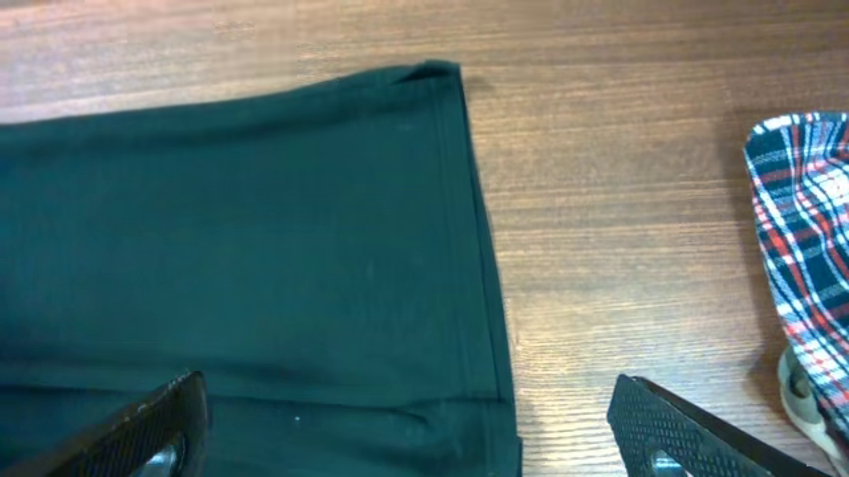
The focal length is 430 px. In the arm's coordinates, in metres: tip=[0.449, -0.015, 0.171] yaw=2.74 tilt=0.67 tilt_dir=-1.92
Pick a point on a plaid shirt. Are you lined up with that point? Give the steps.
Plaid shirt: at (797, 146)
Going straight down, the gripper lands at: (433, 360)
Error right in the picture ≈ 0.229 m
Error up in the picture ≈ 0.132 m
Picture right, in the arm's axes = (cos(yaw), sin(yaw)) = (cos(2.74), sin(2.74)) = (-0.920, 0.391)
Picture up, in the arm's axes = (-sin(yaw), cos(yaw)) = (-0.391, -0.920)
Move = error right × picture right + error up × picture up = 0.229 × (-0.920, 0.391) + 0.132 × (-0.391, -0.920) = (-0.262, -0.032) m
Target = tip + move = (0.449, -0.015) + (-0.262, -0.032) = (0.187, -0.047) m
Distance to move = √((-0.262)² + (-0.032)²) = 0.264 m
Lined up (within 0.02 m)? 0.264 ≥ 0.02, so no
